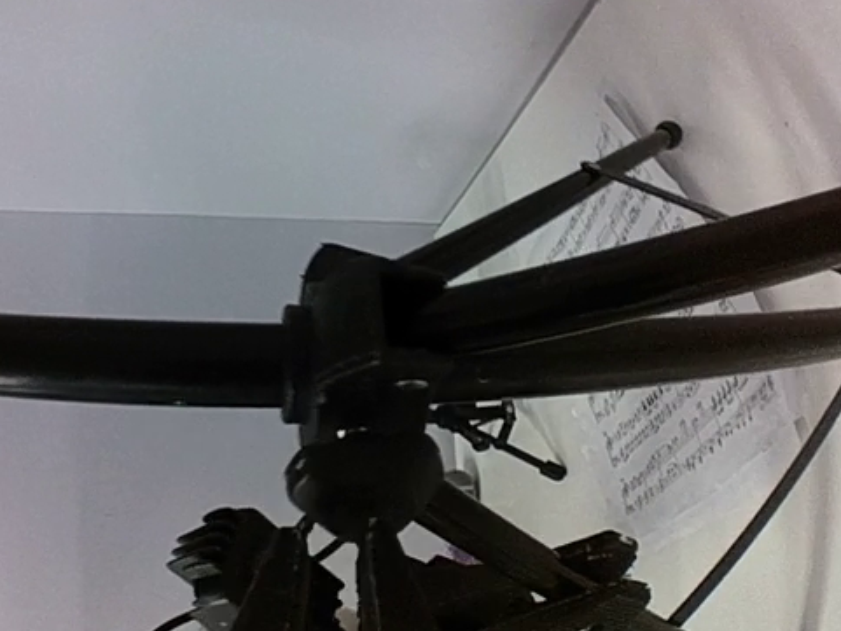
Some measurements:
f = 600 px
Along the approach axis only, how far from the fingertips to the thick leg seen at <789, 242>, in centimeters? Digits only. 2.0
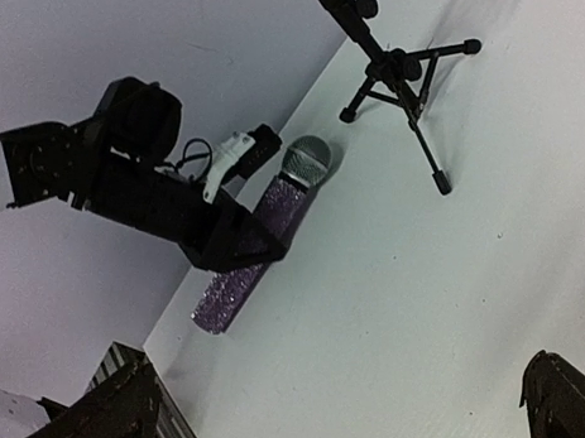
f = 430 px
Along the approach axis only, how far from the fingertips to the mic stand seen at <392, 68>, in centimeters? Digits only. 32.1
